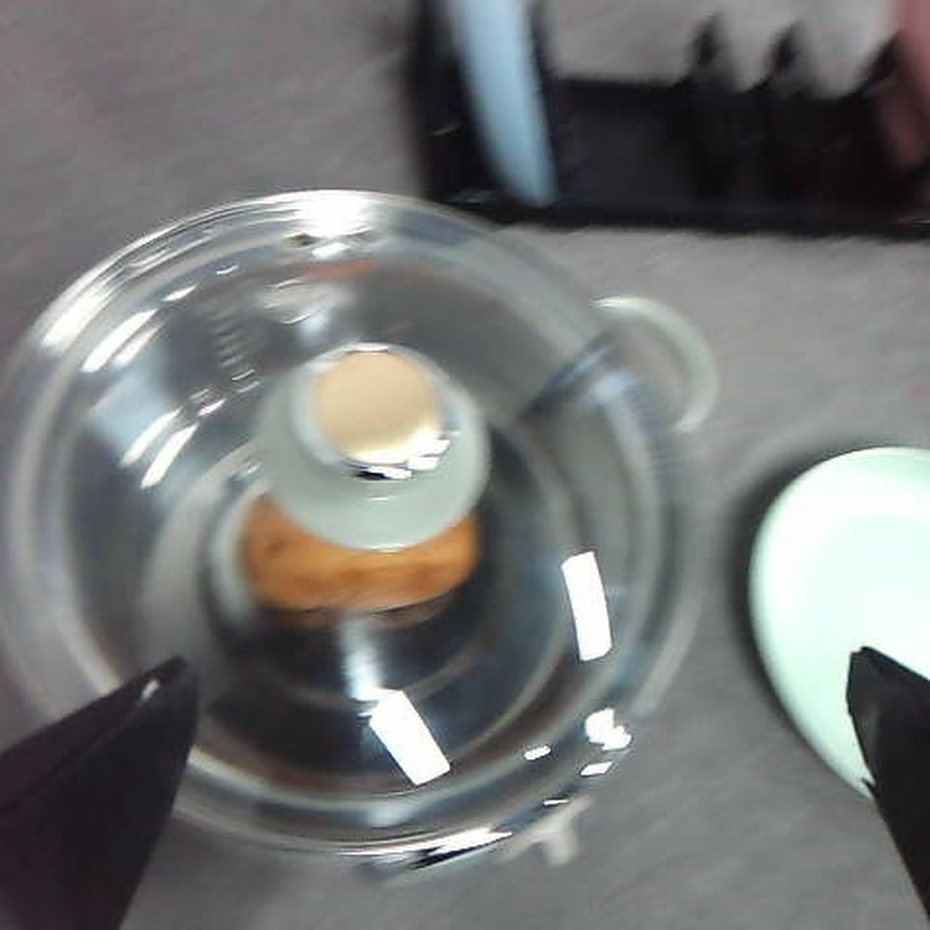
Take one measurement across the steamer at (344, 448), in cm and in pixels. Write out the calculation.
True size ≈ 23.6 cm
Edges: (246, 840), (408, 198)
Apparent size = √((408 - 246)² + (840 - 198)²) = 662 px
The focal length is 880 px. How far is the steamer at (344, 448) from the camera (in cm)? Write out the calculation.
Distance = focal length × true size / apparent size = 880 × 23.6 / 662 = 31.4 cm
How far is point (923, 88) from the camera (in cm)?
56.6
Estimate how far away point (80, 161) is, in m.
0.501
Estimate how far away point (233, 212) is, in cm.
33.3
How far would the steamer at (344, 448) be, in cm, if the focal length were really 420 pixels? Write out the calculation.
Distance = focal length × true size / apparent size = 420 × 23.6 / 662 = 15.0 cm
